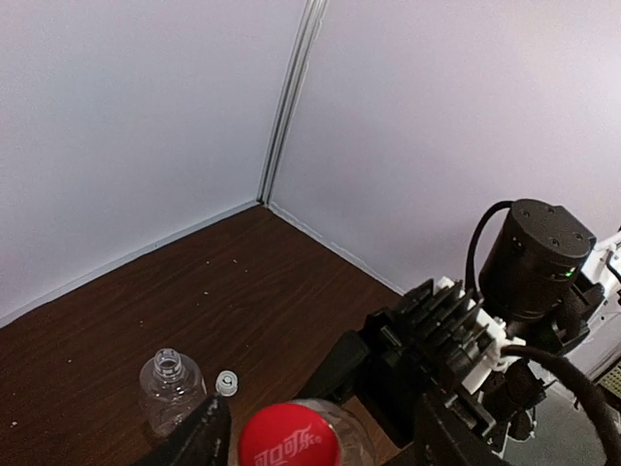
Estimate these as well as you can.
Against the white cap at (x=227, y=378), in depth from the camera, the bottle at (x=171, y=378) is closer.
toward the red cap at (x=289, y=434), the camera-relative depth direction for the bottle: closer
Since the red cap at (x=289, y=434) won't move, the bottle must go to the right in the image to meet it.
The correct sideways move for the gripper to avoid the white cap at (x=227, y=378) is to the right.
